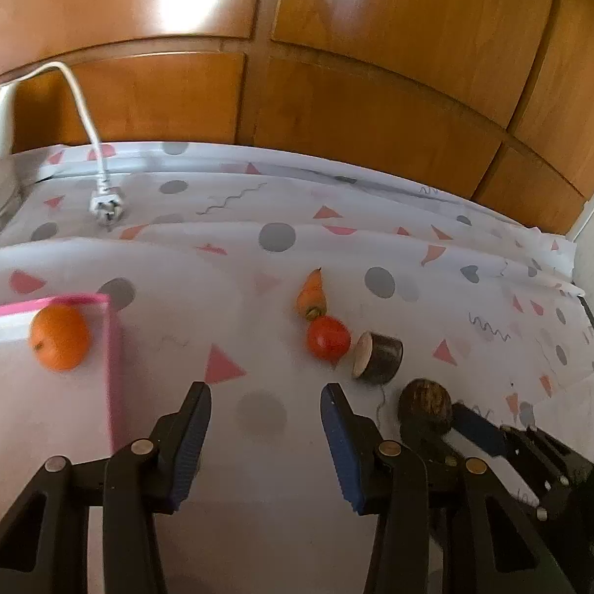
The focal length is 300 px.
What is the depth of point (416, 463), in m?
0.067
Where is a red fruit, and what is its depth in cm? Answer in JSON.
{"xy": [328, 339], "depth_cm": 18.7}
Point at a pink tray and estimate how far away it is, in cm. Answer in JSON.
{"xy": [15, 412], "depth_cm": 12.9}
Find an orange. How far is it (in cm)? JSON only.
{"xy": [59, 339], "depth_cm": 13.4}
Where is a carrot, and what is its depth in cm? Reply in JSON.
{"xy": [311, 303], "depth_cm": 20.8}
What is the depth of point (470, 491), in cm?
5.3
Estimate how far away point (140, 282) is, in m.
0.203
